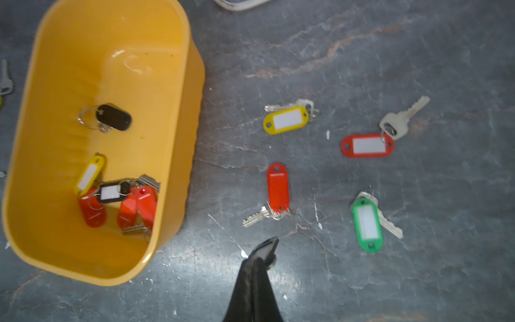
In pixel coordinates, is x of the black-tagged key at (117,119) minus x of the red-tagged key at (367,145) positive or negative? negative
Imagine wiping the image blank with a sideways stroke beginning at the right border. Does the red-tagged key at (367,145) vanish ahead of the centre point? yes
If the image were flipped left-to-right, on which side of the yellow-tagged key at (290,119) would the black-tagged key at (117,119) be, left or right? right
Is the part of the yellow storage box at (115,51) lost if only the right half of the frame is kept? yes
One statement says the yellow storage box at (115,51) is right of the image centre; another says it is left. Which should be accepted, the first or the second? the second
